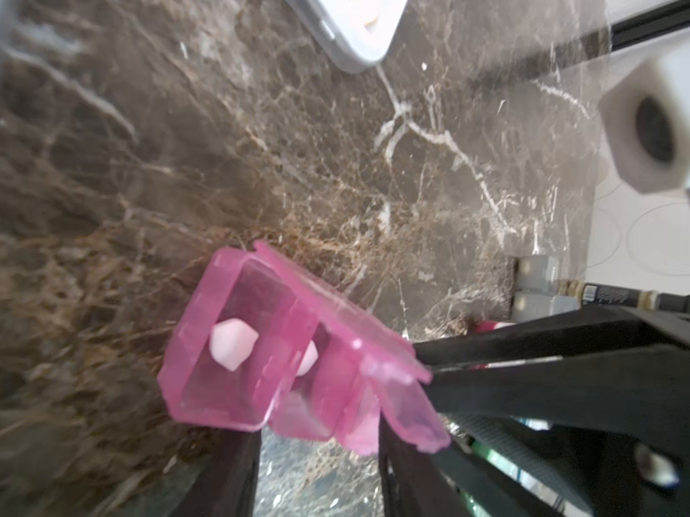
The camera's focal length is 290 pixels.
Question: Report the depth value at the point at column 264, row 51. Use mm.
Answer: roughly 89 mm

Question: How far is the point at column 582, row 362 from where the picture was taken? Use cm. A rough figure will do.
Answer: roughly 8 cm

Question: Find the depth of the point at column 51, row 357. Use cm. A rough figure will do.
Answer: roughly 6 cm

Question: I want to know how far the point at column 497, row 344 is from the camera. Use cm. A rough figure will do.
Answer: roughly 11 cm

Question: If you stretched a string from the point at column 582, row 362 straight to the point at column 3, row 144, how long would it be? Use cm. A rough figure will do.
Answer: roughly 14 cm

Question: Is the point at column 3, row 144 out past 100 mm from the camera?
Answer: no

